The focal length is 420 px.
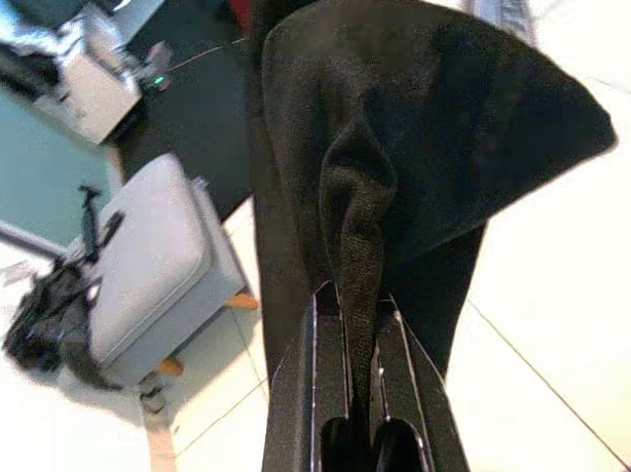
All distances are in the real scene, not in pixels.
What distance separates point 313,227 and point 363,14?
6.1 cm

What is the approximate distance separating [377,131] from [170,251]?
918 mm

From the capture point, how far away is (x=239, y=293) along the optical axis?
1146 millimetres

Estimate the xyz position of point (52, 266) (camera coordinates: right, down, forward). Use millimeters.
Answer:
(-754, 87, 1194)

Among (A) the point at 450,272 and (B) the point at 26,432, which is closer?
(A) the point at 450,272

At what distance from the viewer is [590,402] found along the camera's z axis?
0.714m

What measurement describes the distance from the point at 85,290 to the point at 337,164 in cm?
112.6

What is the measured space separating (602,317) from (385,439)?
87.1cm

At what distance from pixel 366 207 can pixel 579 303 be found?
0.869 metres

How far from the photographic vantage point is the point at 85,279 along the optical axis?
1080 mm

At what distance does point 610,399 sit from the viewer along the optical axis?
0.701m

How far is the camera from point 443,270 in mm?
108

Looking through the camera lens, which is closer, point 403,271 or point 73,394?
point 403,271

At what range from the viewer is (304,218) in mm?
116

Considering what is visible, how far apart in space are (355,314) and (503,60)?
0.071 meters

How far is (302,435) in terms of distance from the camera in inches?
2.44

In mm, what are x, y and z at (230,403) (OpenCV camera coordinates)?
(-222, 441, 1091)

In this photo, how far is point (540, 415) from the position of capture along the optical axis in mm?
744

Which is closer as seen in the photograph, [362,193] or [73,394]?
[362,193]

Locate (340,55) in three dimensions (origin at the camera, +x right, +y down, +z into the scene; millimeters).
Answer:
(7, -49, 112)

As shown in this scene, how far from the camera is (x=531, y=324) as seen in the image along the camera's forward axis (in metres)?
0.811
